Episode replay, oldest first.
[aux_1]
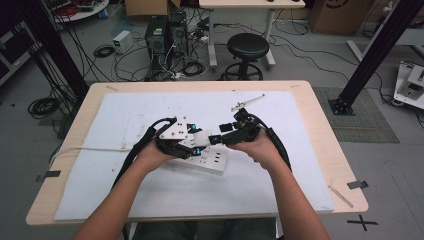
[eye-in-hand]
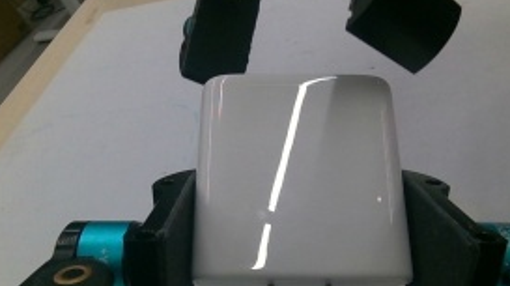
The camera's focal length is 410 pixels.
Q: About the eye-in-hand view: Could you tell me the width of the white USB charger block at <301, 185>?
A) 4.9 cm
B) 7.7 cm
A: A) 4.9 cm
